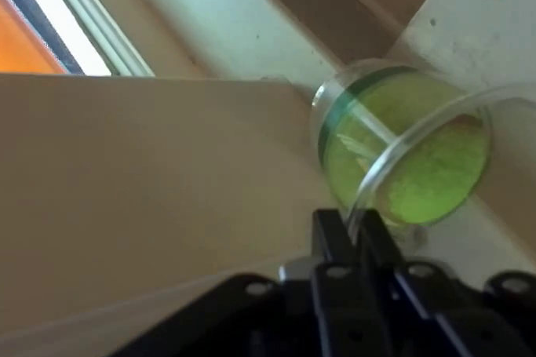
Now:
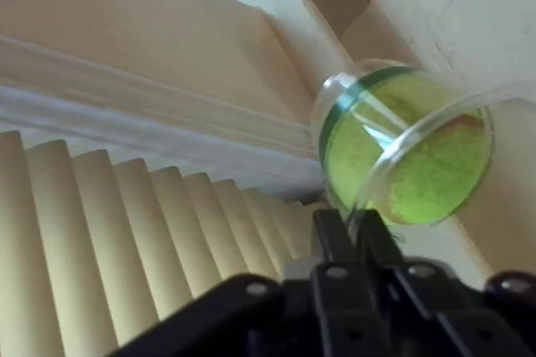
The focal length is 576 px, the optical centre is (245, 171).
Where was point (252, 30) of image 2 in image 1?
[293, 117]
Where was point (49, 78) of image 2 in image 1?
hidden
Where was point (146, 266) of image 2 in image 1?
out of view
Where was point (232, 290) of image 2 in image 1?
on the gripper
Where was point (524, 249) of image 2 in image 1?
out of view
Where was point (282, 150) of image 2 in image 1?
hidden
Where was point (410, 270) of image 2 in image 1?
on the gripper
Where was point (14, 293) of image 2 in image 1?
out of view
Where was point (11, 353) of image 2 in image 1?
out of view
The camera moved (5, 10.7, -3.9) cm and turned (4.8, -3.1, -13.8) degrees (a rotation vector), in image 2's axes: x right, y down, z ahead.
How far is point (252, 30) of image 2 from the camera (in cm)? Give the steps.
In image 1: (293, 117)
Lens distortion: small
With the camera's turn undone = (293, 117) rotated by (-4.8, 3.1, 13.8) degrees = (330, 182)
Shift in y = 182 - 30 = 152 px
Pixels from centre = 182 - 171 = 11 px
Depth = (focal length * move down - pixels from centre * move ahead) / shift = (576 * 10.7 - 11 * (-3.9)) / 152 = (6163.2 - (-42.9)) / 152 = 6206.1 / 152 = 40.8 cm
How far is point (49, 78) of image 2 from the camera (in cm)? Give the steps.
In image 1: hidden, so can't triangulate
Depth: about 24.5 cm
